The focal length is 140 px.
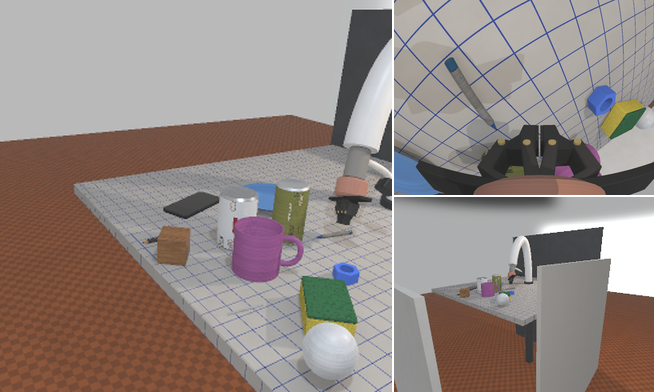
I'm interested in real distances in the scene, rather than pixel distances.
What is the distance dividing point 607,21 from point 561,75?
0.265 ft

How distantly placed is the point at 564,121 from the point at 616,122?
0.379 feet

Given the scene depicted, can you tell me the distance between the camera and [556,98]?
0.523 feet

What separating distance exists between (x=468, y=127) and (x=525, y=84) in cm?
7.7

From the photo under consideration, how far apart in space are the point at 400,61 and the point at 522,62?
0.106 meters

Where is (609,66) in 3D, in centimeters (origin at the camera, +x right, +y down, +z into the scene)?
(11.3, -4.1, 15.8)

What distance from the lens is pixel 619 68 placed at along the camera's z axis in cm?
16.7

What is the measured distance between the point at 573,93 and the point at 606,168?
65.9cm

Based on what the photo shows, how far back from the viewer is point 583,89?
166mm

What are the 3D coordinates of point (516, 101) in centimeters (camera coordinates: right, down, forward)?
(-0.7, 0.4, 14.3)

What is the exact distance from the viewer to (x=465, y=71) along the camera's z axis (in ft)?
0.349

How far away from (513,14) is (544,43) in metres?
0.037

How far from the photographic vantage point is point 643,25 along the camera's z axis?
0.428 ft

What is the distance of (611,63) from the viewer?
0.509 feet

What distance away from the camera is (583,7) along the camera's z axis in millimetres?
100

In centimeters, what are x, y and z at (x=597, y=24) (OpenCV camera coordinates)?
(7.3, -7.5, 11.4)

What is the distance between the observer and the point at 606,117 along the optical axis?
0.243m

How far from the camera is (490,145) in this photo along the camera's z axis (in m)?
0.173
